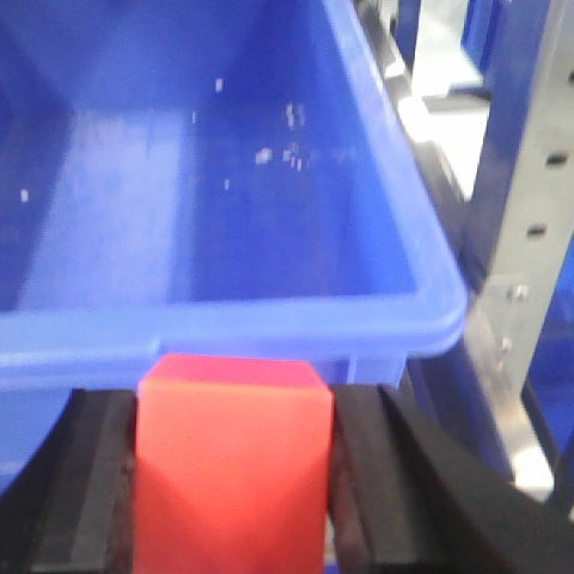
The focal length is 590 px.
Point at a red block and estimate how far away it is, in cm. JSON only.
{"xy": [234, 435], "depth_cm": 9.6}
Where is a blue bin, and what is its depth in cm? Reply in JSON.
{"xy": [102, 185], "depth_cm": 56.7}
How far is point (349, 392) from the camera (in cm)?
10.8
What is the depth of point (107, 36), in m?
0.605
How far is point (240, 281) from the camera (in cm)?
46.8
